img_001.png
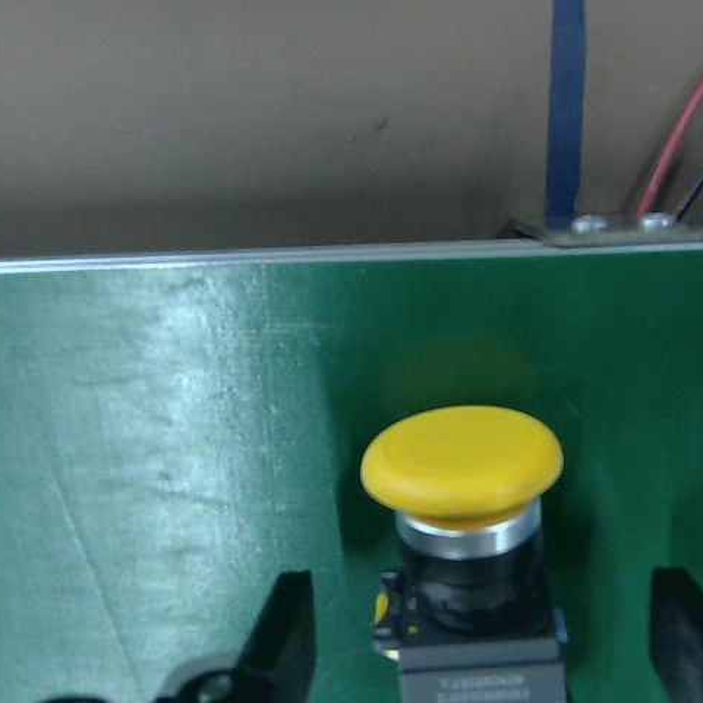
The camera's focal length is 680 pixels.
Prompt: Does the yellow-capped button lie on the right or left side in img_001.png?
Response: right

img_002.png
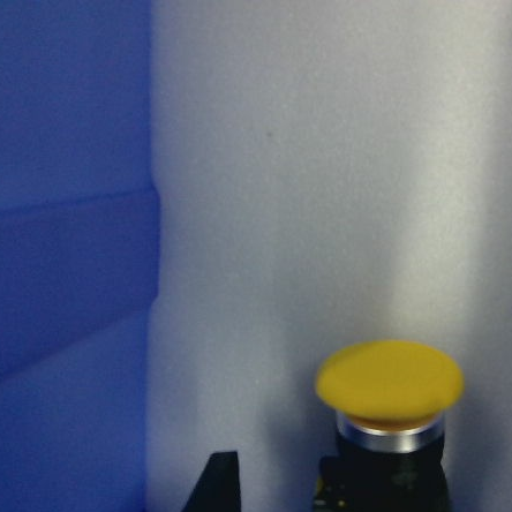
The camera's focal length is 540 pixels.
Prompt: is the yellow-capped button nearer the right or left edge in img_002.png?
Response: right

